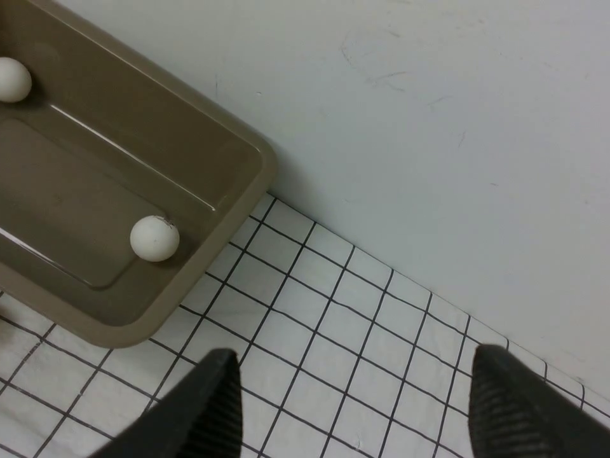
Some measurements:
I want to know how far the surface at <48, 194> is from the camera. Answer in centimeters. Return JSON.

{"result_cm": 52.2}

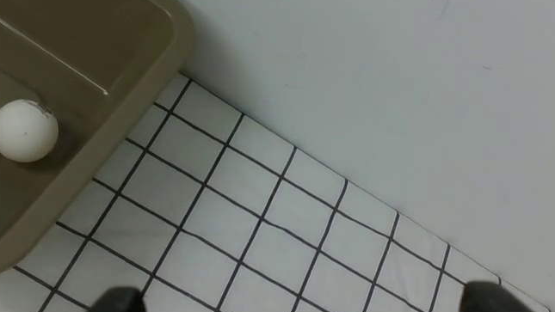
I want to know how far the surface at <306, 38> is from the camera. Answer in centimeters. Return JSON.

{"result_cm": 51.7}

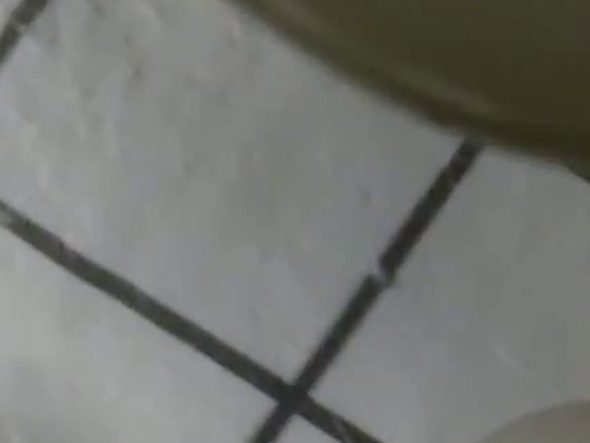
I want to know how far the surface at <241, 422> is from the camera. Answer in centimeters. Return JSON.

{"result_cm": 14.0}

